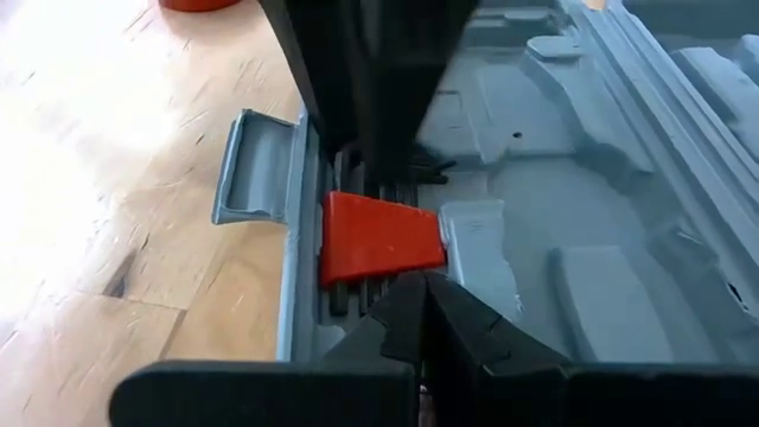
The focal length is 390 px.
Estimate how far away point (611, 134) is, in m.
0.127
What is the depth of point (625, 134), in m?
0.128
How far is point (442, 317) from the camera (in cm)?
7.7
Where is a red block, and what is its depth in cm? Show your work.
Location: (380, 241)
Endpoints: (322, 241), (436, 219)
Apparent size = √((436 - 322)² + (241 - 219)²) = 116 px
Physical size ≈ 3.2 cm
Depth = focal length · physical size / apparent size = 390 · 3.2 / 116 = 10.8 cm
